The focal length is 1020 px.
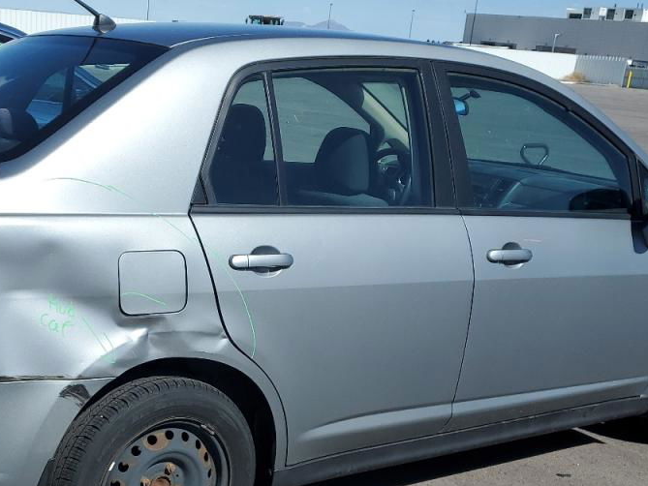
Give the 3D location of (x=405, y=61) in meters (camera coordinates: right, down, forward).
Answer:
(0.30, -0.67, 3.92)

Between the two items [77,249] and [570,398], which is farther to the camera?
[570,398]

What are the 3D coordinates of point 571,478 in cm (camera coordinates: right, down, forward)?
(112, 107, 468)

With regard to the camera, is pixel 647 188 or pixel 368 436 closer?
pixel 368 436

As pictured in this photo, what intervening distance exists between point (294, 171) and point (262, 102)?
26 cm

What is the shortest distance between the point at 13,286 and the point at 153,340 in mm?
455

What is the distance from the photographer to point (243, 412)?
3.46 meters

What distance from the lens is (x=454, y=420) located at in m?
4.00

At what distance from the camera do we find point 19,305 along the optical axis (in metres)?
2.80

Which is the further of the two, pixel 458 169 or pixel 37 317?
pixel 458 169

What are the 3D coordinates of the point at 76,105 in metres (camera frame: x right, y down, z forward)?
(-0.77, -0.43, 3.17)

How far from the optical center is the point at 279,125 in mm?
3519

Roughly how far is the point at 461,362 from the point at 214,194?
4.12ft

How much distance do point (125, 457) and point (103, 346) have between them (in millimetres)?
403

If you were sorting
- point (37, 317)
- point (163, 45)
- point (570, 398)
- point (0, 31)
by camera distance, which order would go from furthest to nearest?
point (0, 31) > point (570, 398) > point (163, 45) > point (37, 317)

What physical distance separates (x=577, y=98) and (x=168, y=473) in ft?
7.98

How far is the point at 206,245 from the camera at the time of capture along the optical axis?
3.15 metres

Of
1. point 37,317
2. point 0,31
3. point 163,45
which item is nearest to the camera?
point 37,317

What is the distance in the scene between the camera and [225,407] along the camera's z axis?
3.23 m

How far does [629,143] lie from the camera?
4624 mm

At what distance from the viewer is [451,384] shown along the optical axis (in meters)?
3.92

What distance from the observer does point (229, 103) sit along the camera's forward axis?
335 cm

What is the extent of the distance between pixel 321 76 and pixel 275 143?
39 cm
